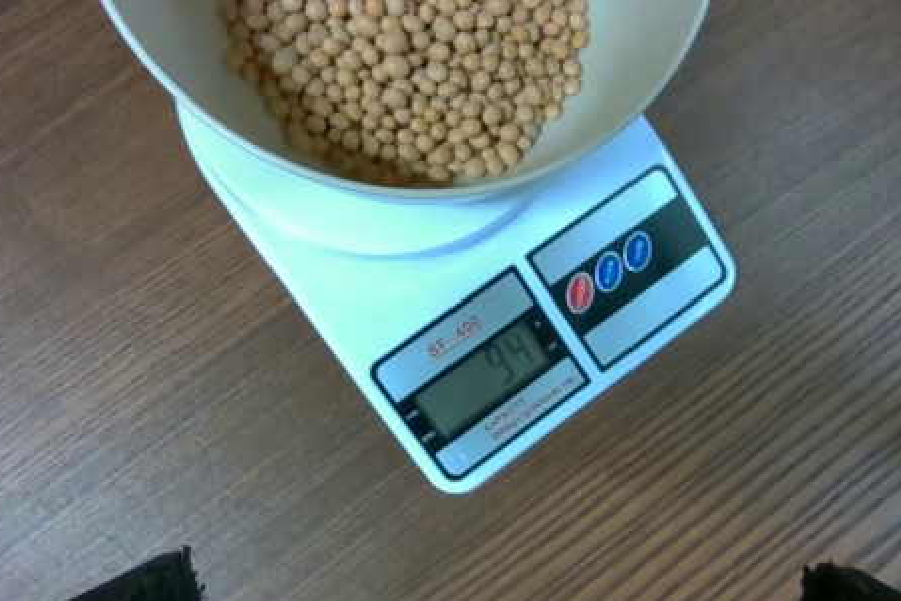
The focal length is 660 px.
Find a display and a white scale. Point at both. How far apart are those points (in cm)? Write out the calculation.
Display: at (505, 362), depth ≈ 25.3 cm
White scale: at (491, 302), depth ≈ 24.8 cm
Difference across the image ≈ 2.3 cm
Depth difference = 25.3 − 24.8 = 0.5 cm
Total distance = √(difference across the image² + depth difference²) = √(2.3² + 0.5²) = 2.4 cm
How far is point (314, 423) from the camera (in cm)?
25.9
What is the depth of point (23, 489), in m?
0.243
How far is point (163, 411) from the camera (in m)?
0.251
